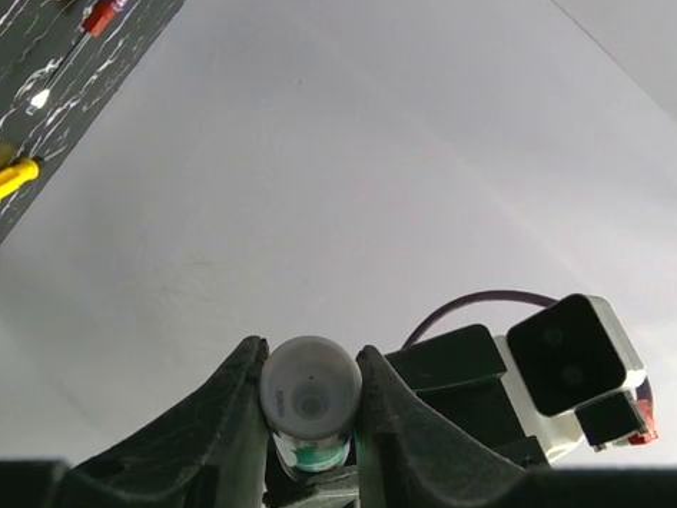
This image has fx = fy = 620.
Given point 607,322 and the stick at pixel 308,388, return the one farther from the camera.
point 607,322
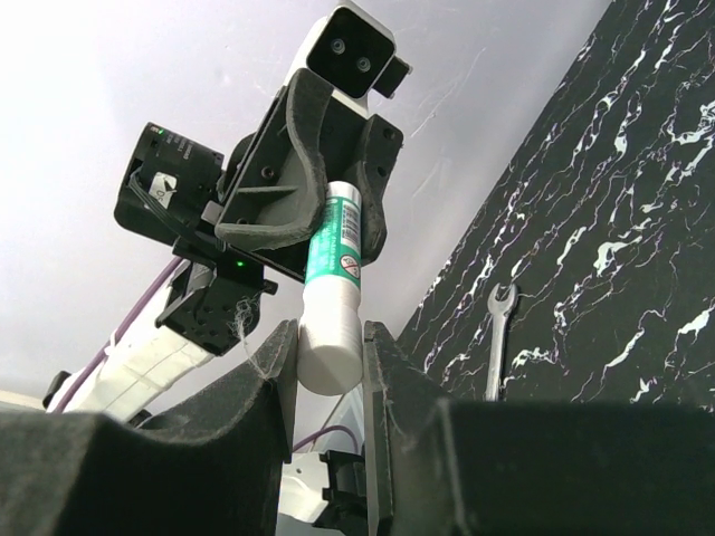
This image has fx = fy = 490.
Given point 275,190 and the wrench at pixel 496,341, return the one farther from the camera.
the wrench at pixel 496,341
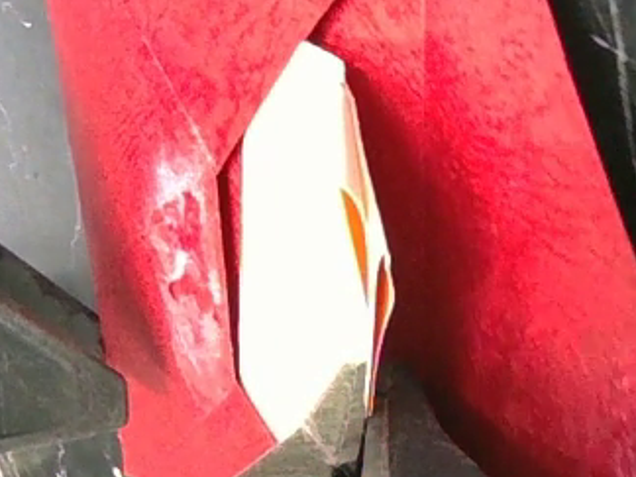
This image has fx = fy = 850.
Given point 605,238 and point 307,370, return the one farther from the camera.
point 307,370
